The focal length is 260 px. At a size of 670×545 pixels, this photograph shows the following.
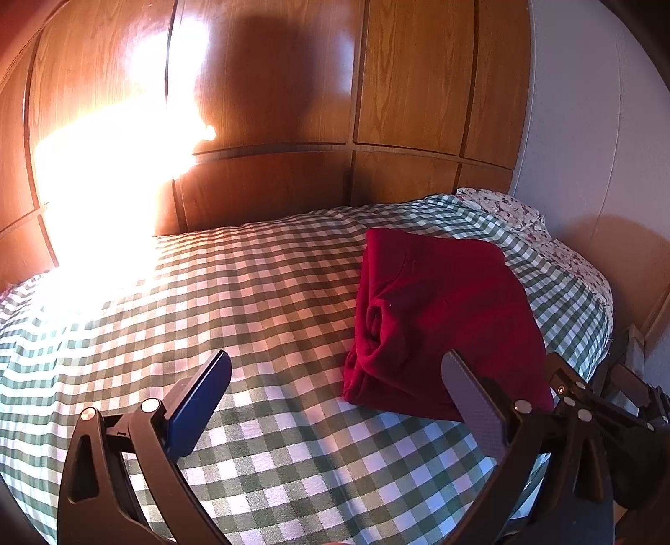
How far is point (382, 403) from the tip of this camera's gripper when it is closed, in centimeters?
9.6

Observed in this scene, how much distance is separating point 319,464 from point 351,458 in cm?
2.6

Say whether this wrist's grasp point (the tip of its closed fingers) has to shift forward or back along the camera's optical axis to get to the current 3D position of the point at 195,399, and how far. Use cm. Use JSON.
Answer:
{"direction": "back", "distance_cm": 5.9}

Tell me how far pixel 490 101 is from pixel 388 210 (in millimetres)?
542

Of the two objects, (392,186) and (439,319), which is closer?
(439,319)

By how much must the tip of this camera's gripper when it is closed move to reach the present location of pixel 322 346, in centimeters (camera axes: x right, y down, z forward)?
(-1.2, 3.4, 12.4)

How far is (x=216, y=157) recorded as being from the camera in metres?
0.413

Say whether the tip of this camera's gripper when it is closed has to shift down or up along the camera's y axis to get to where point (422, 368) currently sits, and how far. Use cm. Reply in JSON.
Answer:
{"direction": "down", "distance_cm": 3.0}

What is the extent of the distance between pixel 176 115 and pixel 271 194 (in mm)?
261

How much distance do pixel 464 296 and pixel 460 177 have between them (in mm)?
598

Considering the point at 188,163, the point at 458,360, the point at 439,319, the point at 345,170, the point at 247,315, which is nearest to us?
the point at 458,360

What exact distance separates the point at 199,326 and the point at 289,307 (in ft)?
0.364

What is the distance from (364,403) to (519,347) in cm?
16.1

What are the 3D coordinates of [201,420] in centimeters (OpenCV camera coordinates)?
(-4.7, 5.0, 7.2)

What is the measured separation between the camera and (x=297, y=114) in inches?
16.49

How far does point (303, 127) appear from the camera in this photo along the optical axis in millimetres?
438

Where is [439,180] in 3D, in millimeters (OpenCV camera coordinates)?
(296, -278, 646)

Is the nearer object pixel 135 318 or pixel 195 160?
pixel 135 318

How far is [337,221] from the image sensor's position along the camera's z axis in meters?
0.509

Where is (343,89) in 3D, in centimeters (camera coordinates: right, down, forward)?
(1.7, -37.8, 41.5)

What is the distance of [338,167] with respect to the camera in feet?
1.696

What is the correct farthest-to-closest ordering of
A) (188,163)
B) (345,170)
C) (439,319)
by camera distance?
(345,170), (188,163), (439,319)

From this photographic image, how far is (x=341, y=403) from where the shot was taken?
0.673 feet

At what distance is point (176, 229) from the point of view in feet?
1.488

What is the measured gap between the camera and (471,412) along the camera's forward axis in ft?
0.233

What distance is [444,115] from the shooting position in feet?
1.736
